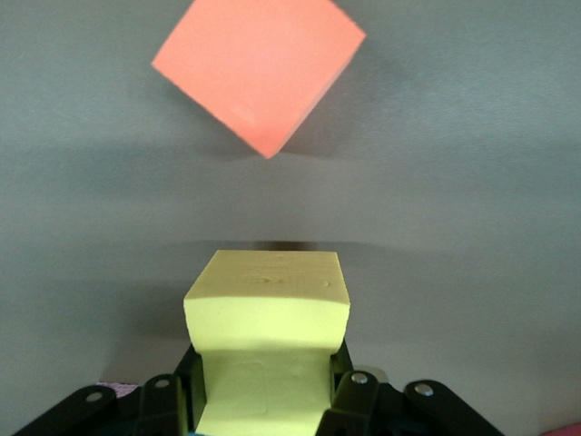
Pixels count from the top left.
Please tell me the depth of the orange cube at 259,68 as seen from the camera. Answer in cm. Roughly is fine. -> Estimated at 14 cm.
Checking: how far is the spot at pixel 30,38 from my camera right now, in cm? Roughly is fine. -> Approximately 19 cm.
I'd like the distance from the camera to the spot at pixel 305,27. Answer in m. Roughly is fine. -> The spot at pixel 305,27 sits about 0.13 m away.
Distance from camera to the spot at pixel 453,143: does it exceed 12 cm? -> yes
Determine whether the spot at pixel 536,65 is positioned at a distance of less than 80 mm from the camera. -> no
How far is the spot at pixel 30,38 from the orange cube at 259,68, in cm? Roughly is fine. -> Roughly 15 cm.
